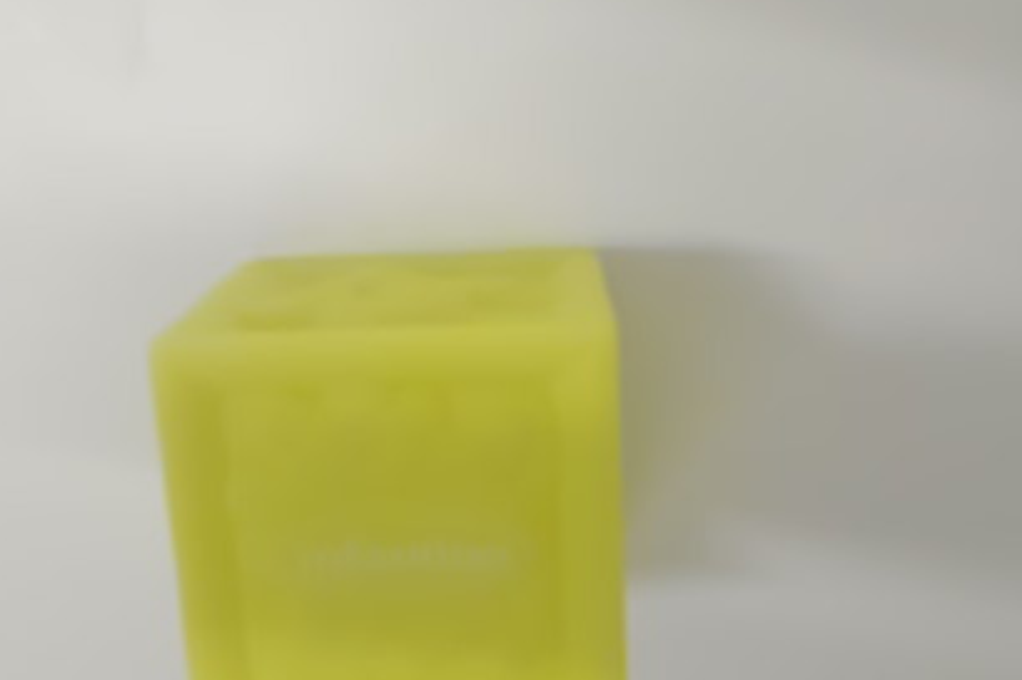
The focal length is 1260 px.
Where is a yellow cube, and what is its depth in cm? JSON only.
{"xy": [392, 464], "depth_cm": 15.2}
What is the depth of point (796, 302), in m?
0.20
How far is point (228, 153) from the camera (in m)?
0.19
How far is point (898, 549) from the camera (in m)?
0.21
